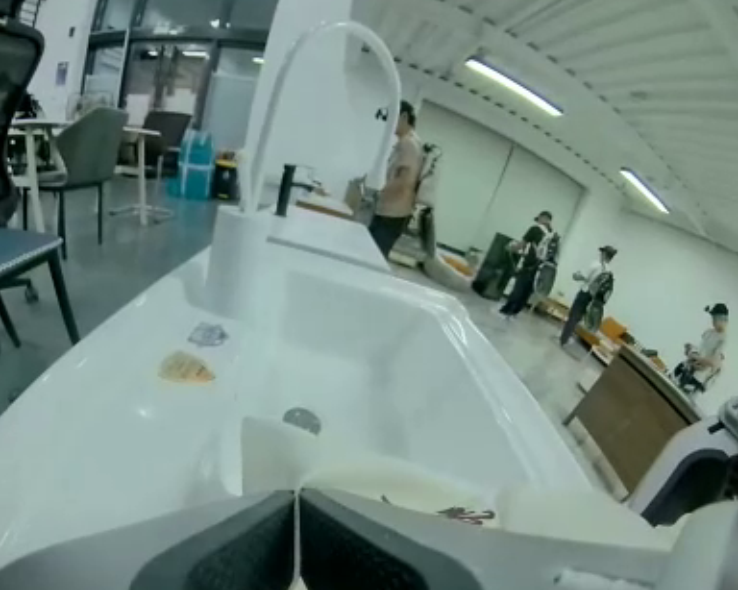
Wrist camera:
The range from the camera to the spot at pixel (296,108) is 393 centimeters.
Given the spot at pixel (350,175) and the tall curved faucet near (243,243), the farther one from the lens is the spot at pixel (350,175).
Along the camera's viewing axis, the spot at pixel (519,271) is 397 centimeters out.
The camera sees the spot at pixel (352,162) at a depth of 429 centimeters.
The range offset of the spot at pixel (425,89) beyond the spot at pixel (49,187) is 320 centimeters.
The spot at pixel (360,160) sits 429 centimeters from the camera.
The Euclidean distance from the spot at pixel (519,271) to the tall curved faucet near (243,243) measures 431 centimeters.
